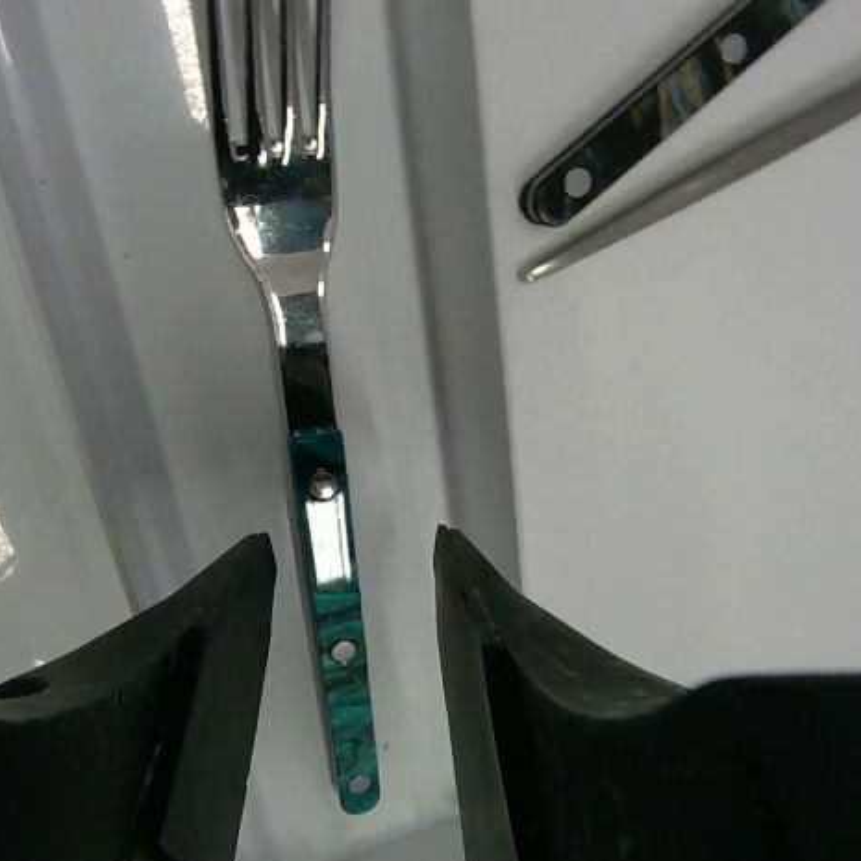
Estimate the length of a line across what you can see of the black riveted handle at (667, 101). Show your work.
Actual span ≈ 1.3 cm
Opposite edges: (648, 79), (684, 121)
Span in pixels = sqrt((684 - 648)^2 + (121 - 79)^2) = 55 px
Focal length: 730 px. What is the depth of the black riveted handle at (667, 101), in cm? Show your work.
Distance from the camera = focal length * actual span / span in pixels = 730 * 1.3 / 55 = 17.3 cm
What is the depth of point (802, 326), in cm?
20.6
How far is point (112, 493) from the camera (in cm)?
16.3
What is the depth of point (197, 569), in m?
0.173
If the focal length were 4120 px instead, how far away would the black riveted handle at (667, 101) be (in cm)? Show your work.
Distance from the camera = focal length * actual span / span in pixels = 4120 * 1.3 / 55 = 97.4 cm
